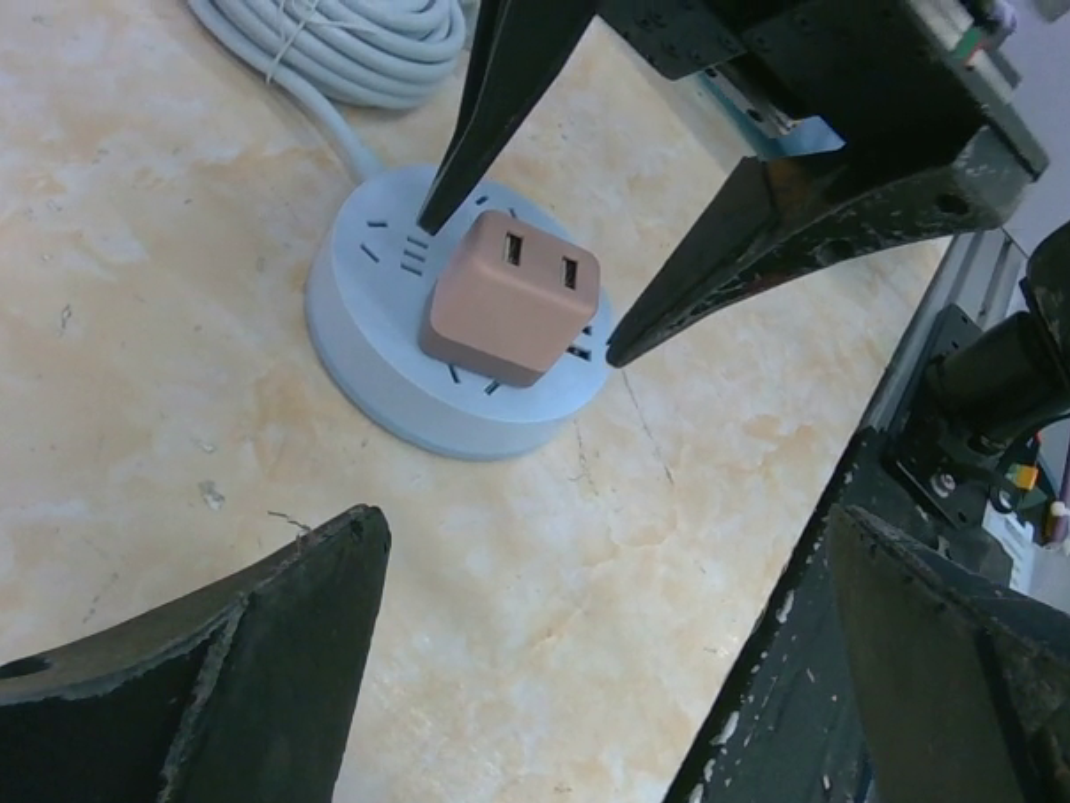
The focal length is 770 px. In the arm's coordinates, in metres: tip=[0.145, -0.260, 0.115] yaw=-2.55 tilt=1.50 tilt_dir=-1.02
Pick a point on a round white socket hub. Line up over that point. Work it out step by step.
Round white socket hub: pixel (468, 417)
Spot straight below the gripper: (422, 671)
Offset right in the image ≈ -0.005 m (measured parallel to the ground, though from here the point appears right of the landing spot)
Offset up in the image ≈ 0.072 m
Image right, in the arm's axes = (cos(yaw), sin(yaw)) = (cos(-2.55), sin(-2.55)) = (-0.830, -0.558)
Image up, in the arm's axes = (-sin(yaw), cos(yaw)) = (0.558, -0.830)
Move = offset right × image right + offset up × image up = -0.005 × (-0.830, -0.558) + 0.072 × (0.558, -0.830) = (0.044, -0.057) m
New position = tip + move = (0.145, -0.260) + (0.044, -0.057) = (0.189, -0.317) m
Distance to move = √(0.044² + (-0.057)²) = 0.072 m
Lined up before moving (within 0.02 m)? 0.072 ≥ 0.02, so no
